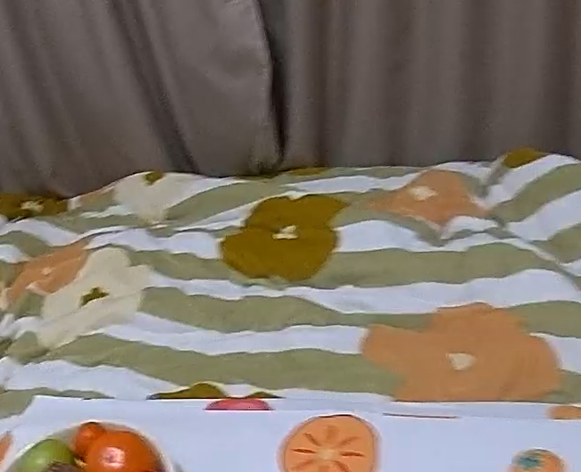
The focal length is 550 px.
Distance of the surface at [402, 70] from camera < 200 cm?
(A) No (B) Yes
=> (B)
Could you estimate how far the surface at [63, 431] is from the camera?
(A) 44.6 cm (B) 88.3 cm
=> (A)
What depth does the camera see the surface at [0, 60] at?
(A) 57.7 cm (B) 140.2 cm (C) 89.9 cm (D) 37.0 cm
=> (B)
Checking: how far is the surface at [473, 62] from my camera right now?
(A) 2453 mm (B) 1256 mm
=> (B)
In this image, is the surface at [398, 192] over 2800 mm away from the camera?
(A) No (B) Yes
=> (A)
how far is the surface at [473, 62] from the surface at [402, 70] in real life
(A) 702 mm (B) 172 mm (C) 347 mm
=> (B)
